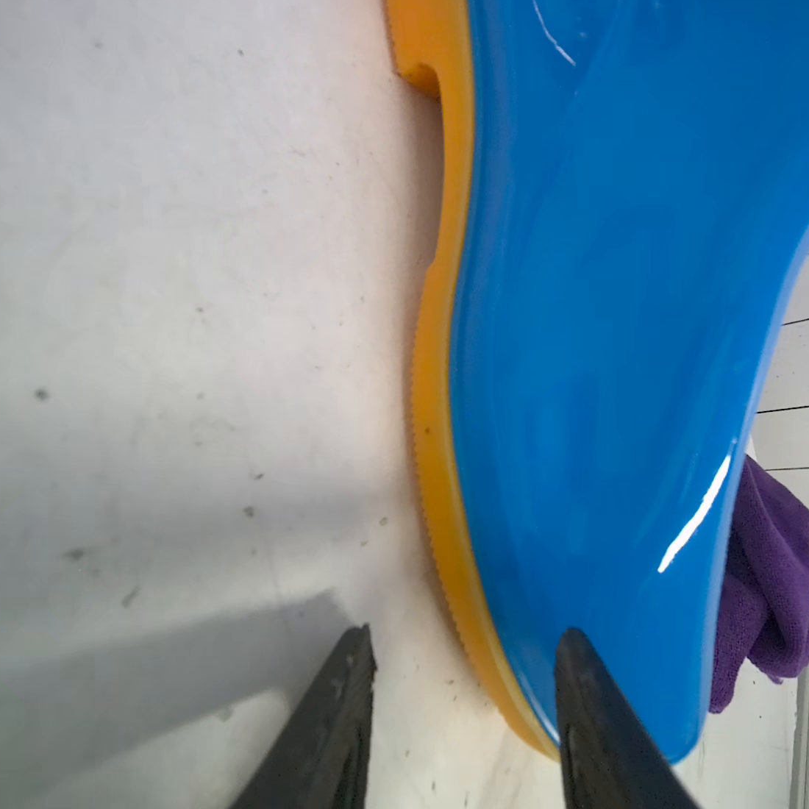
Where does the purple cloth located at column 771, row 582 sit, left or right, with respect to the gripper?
Right
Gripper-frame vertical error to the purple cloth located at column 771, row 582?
Down 10.3 cm
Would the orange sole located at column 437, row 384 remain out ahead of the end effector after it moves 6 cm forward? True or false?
False
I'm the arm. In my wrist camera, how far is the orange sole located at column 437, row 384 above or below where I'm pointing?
Up 3.9 cm
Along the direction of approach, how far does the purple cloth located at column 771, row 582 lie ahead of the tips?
10.4 cm
